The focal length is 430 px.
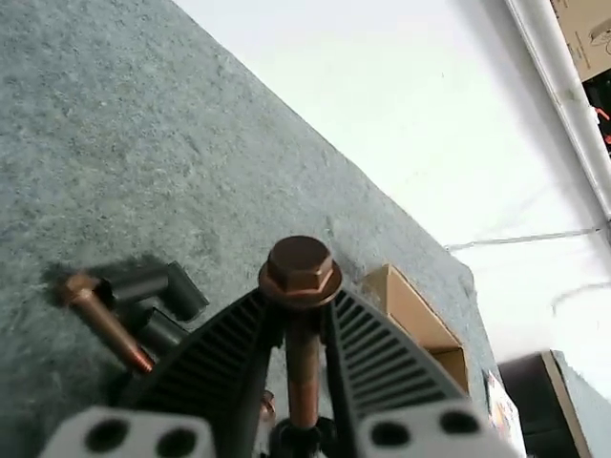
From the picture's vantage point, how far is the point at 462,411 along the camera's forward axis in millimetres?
78

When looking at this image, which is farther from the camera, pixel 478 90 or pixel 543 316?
pixel 543 316

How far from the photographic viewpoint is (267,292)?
0.377 feet

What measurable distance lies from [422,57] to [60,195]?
0.387 m

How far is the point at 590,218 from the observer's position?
2.339 feet

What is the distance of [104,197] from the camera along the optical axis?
0.785 feet

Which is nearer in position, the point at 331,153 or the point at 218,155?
the point at 218,155

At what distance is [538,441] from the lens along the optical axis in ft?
3.732

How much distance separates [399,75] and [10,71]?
370 millimetres

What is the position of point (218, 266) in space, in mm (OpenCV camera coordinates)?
(-58, 24, 287)

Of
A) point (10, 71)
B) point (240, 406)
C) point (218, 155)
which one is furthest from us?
point (218, 155)

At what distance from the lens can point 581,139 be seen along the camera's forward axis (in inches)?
21.41

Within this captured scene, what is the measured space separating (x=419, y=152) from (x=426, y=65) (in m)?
0.123

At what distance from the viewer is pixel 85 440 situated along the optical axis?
2.82 inches

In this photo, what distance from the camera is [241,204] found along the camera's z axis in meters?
0.341

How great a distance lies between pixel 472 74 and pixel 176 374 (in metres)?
0.493

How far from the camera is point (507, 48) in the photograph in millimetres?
464

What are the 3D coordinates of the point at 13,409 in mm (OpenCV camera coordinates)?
(-110, 68, 162)

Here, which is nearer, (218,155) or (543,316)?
(218,155)

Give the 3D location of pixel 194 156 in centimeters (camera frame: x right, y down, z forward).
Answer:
(-8.3, -5.6, 32.1)

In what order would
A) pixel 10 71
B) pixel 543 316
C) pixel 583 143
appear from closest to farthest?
pixel 10 71 < pixel 583 143 < pixel 543 316

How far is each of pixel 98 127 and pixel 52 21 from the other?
77 millimetres
